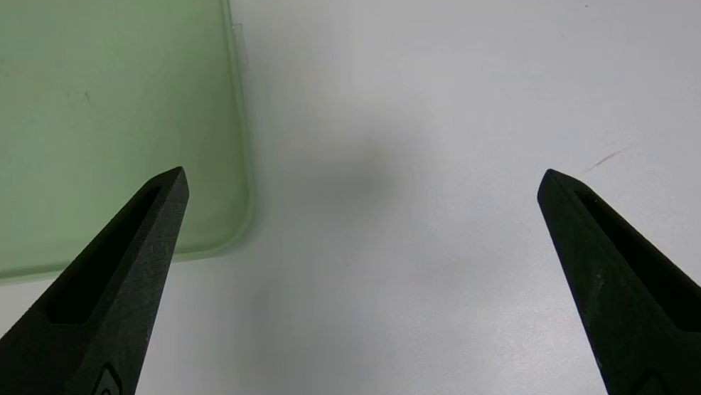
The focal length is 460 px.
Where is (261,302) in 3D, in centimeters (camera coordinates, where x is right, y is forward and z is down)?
(-5.6, 28.2, 6.5)

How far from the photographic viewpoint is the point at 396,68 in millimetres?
278

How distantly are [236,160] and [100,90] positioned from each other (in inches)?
4.18

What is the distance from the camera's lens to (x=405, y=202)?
0.902ft

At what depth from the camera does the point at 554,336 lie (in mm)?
264

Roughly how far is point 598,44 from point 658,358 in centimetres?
23.9

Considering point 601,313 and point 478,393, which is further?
point 478,393

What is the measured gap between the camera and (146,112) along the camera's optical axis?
0.292m

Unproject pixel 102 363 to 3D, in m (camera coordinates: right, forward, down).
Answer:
(-0.039, 0.069, 0.026)

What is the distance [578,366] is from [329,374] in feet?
0.461

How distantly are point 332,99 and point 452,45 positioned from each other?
0.252 feet

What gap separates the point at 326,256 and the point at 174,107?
136mm

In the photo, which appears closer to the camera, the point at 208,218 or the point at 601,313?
the point at 601,313

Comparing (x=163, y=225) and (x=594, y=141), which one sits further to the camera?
(x=594, y=141)

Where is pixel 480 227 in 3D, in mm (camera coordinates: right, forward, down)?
(74, 270, 17)

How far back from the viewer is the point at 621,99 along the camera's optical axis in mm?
264

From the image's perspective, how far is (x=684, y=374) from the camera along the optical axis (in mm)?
69

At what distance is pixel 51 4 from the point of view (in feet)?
0.987

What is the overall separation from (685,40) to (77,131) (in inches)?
14.49

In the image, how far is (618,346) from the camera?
86 mm

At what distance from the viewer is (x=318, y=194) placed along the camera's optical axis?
280 millimetres
